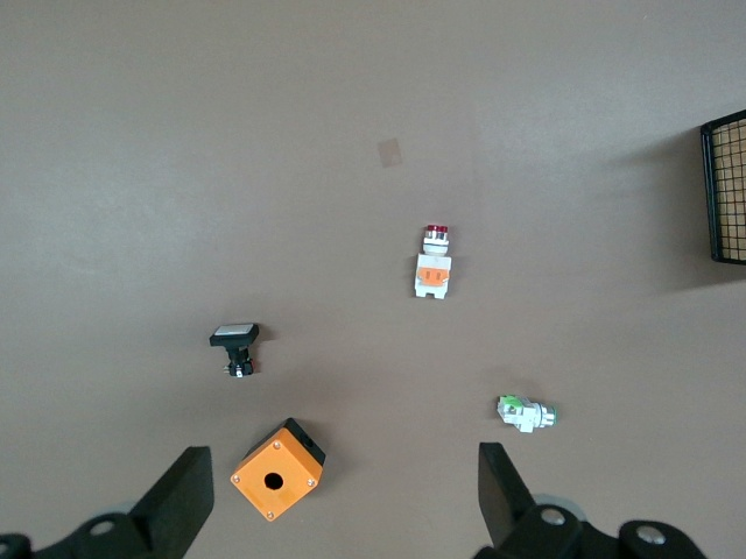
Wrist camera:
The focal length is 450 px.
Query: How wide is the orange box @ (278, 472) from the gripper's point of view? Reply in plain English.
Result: It measures about 3.7 in.
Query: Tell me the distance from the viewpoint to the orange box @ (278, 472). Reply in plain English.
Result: 19.9 in or so.
